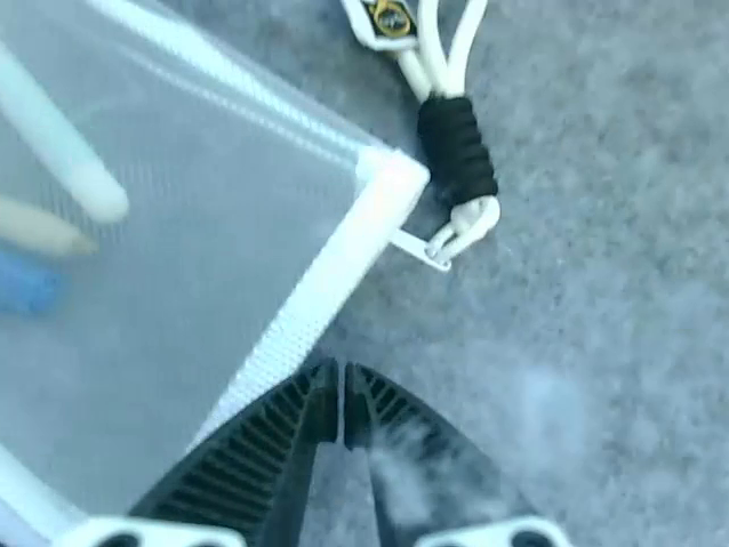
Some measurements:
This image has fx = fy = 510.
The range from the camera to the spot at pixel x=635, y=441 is 153mm.
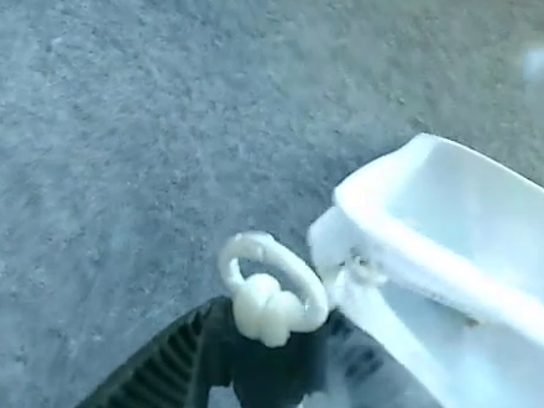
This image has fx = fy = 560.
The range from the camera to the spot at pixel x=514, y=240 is 286mm.
